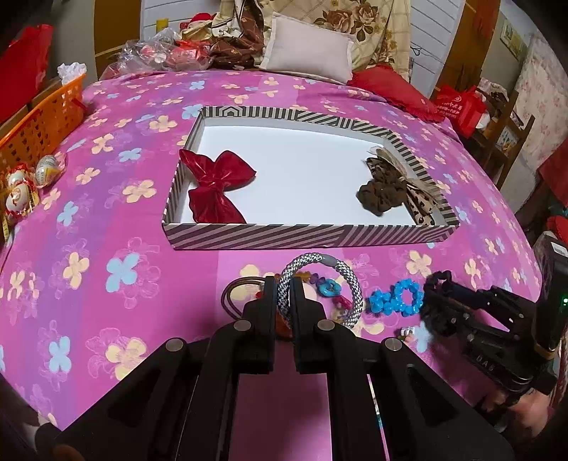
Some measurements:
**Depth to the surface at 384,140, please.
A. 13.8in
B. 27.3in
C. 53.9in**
A.

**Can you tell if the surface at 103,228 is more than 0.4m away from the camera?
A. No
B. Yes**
A.

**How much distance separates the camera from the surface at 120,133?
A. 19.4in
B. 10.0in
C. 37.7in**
B.

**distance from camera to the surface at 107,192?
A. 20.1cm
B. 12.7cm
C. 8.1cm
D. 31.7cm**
A.

